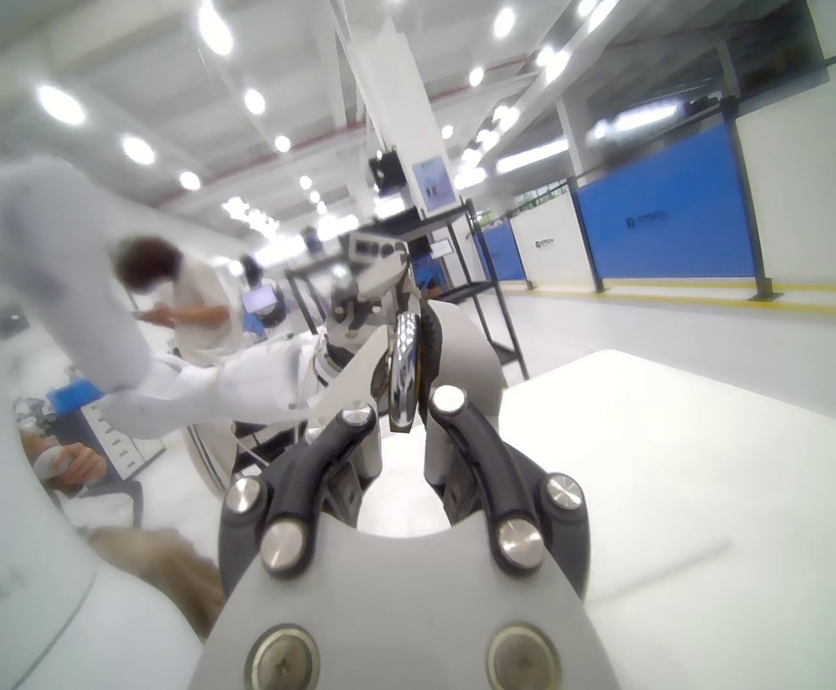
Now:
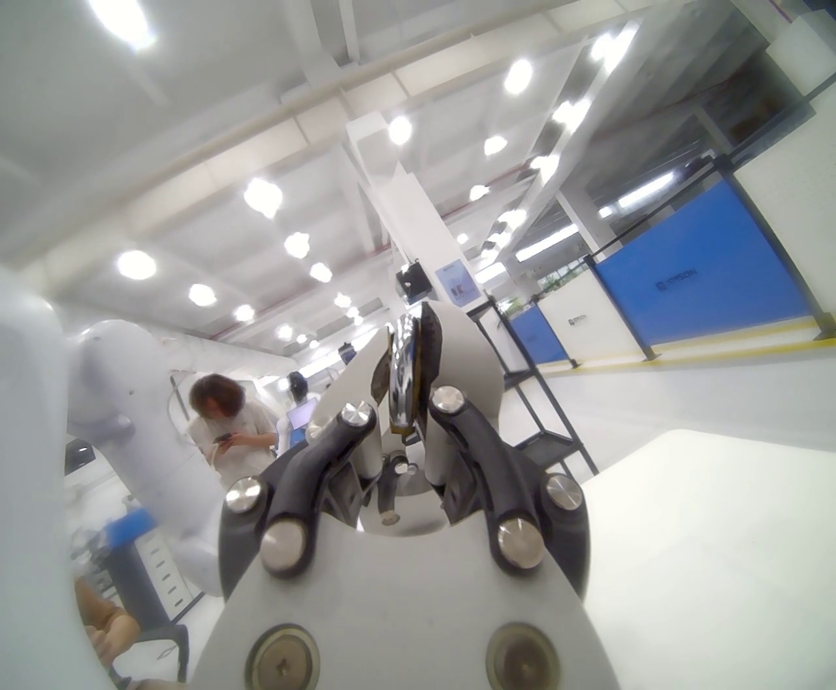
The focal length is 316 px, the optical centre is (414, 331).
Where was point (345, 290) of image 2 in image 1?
[309, 170]
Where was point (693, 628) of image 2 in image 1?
[591, 500]
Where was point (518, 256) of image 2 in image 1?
[501, 166]
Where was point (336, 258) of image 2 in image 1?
[300, 128]
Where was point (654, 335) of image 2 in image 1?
[610, 269]
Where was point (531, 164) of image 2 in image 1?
[538, 58]
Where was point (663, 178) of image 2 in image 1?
[666, 109]
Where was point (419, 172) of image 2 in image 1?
[412, 34]
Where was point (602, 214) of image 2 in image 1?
[596, 135]
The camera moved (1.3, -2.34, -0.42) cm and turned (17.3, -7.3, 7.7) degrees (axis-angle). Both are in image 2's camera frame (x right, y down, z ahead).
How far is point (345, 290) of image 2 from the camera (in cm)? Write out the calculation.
In image 1: (309, 170)
Lens distortion: small
Corrected for the turn = (309, 170) rotated by (-17.3, 7.3, -7.7) degrees = (348, 291)
Disparity in x = 348 - 345 = 3 px, too small to triangulate
Depth by eye: about 704.2 cm
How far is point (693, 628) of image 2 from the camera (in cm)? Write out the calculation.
In image 1: (591, 500)
Lens distortion: too large to triangulate
Depth by eye: about 25.9 cm
